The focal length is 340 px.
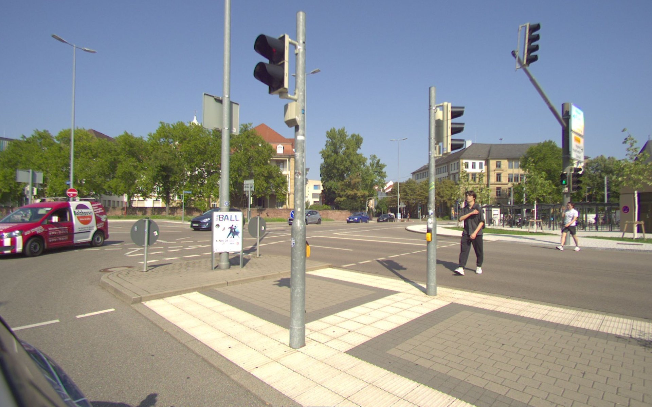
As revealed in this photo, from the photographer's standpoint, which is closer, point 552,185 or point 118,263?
point 118,263

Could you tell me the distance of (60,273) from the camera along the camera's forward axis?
312 inches

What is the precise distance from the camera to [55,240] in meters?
11.3

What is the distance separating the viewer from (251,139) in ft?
224

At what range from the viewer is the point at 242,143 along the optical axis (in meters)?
65.4

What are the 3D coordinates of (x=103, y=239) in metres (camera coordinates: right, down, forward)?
(-8.69, 1.46, 13.55)

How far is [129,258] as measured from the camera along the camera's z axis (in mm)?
10336

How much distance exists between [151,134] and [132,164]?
728 cm

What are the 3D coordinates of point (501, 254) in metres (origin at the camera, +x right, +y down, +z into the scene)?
(5.61, 1.59, 10.52)

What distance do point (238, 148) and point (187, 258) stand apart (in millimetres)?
59396

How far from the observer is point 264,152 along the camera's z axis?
6620 centimetres

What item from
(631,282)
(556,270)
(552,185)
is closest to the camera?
(631,282)

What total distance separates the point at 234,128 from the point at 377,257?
5415 mm

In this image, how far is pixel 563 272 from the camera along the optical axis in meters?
7.86

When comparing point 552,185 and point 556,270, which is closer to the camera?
point 556,270

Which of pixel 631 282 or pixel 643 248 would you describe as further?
pixel 643 248

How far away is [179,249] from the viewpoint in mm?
12865

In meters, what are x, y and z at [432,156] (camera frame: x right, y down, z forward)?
(1.91, -0.76, 5.81)

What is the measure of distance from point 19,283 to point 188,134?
62.1 meters

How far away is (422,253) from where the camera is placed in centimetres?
1122

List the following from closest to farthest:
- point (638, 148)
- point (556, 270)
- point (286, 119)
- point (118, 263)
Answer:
point (286, 119), point (556, 270), point (118, 263), point (638, 148)

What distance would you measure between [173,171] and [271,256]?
45947mm

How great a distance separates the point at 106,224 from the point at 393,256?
37.6 feet
